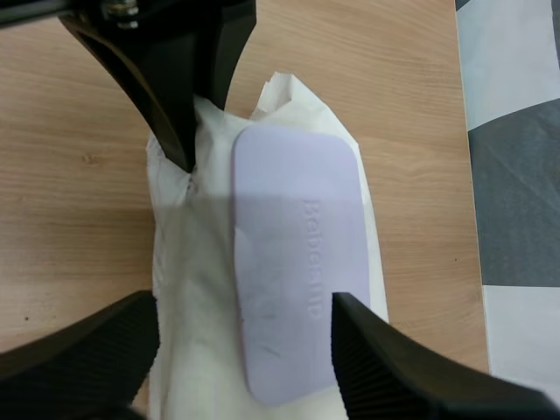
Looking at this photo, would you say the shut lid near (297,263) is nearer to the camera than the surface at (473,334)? Yes.
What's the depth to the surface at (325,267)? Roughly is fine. 15 centimeters or so.
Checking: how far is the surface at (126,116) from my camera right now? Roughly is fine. Looks like 19 centimeters.
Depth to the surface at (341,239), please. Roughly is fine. 16 centimeters.
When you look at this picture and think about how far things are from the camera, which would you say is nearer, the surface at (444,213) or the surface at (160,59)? The surface at (160,59) is in front.
